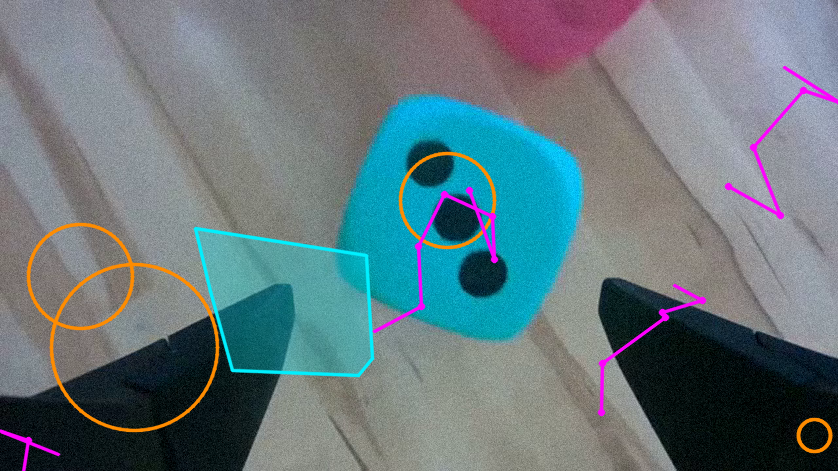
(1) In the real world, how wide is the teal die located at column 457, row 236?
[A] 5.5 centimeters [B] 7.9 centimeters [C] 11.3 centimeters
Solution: B
